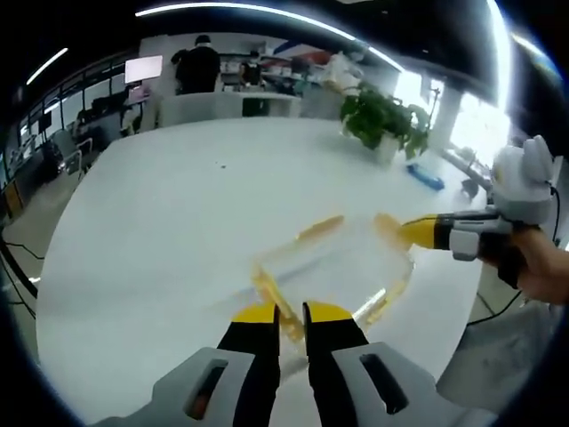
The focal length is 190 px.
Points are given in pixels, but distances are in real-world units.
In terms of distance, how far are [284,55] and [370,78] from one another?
2.239 metres

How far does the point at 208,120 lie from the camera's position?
0.835 meters

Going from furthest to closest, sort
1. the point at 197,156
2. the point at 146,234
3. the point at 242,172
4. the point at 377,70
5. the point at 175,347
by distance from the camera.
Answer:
1. the point at 377,70
2. the point at 197,156
3. the point at 242,172
4. the point at 146,234
5. the point at 175,347

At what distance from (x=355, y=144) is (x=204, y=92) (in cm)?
167.1

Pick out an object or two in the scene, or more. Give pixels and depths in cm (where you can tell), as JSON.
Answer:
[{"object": "clear plastic food container", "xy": [342, 258]}, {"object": "yellow latch", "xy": [267, 289]}, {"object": "white table", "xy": [178, 222], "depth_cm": 28.4}]

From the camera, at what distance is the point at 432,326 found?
0.180m

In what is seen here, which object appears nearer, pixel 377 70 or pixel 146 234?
pixel 146 234

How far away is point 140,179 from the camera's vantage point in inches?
14.68

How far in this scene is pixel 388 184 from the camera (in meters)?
0.510

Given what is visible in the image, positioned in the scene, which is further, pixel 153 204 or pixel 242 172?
pixel 242 172

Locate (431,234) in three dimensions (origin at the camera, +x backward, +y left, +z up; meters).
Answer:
(-0.155, -0.146, -0.020)

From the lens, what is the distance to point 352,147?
29.38 inches

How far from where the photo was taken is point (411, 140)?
1.906ft

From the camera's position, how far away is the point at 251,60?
263.1 centimetres

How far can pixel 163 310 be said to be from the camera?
0.169m

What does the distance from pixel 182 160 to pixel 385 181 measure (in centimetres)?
61.1

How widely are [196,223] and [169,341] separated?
195mm

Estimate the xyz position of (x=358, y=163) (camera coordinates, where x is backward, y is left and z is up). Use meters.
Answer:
(-0.603, -0.235, 0.176)
